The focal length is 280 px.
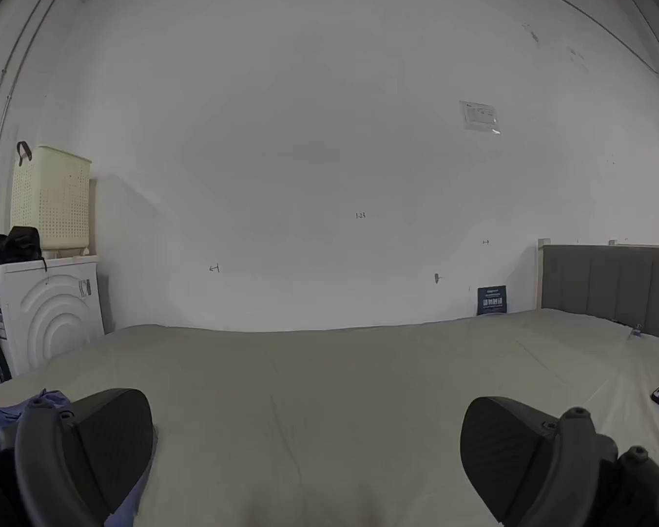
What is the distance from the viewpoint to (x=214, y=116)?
1.073m

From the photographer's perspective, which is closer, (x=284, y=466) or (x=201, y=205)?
(x=284, y=466)

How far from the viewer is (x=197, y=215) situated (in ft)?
3.618

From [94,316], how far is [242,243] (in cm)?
78.9

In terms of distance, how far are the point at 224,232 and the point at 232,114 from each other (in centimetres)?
54.6

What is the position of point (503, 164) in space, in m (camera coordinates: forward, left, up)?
(1.168, -0.885, 0.494)

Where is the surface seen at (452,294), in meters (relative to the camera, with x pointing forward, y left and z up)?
(1.184, -0.564, -0.142)

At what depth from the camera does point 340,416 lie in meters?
0.478

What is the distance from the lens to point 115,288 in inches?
43.43

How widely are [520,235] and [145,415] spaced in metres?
1.535

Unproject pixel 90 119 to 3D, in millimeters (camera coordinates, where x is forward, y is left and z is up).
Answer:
(1025, 1340, 840)

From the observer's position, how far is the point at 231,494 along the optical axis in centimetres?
26.9

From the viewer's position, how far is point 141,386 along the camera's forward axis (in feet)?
1.728

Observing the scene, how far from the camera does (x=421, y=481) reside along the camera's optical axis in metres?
0.292

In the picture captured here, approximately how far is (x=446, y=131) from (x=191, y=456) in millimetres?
1458

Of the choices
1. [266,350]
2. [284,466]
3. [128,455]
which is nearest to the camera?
[128,455]

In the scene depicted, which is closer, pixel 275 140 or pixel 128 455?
pixel 128 455

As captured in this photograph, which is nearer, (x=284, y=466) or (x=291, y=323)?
(x=284, y=466)

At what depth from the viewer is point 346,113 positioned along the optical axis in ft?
3.643

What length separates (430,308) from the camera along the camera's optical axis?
1.180 meters

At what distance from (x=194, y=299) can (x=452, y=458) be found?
1130 millimetres

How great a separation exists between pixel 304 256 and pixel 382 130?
2.164ft

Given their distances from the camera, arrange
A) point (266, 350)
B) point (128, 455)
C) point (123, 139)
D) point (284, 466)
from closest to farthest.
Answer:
point (128, 455) → point (284, 466) → point (266, 350) → point (123, 139)
